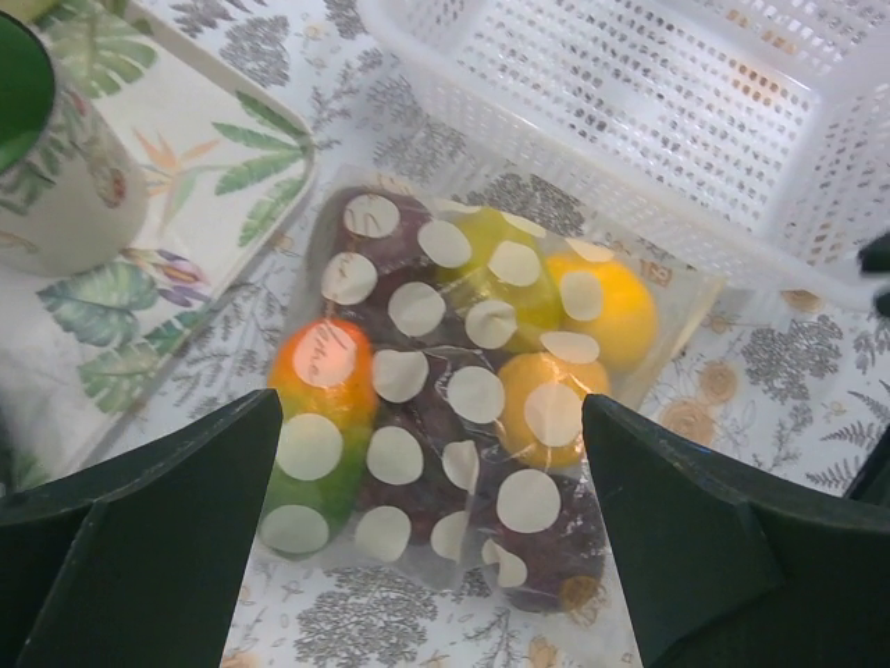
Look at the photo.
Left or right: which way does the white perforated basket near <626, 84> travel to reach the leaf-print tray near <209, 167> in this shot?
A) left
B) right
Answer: A
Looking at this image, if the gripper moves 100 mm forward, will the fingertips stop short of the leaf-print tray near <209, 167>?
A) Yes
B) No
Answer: A
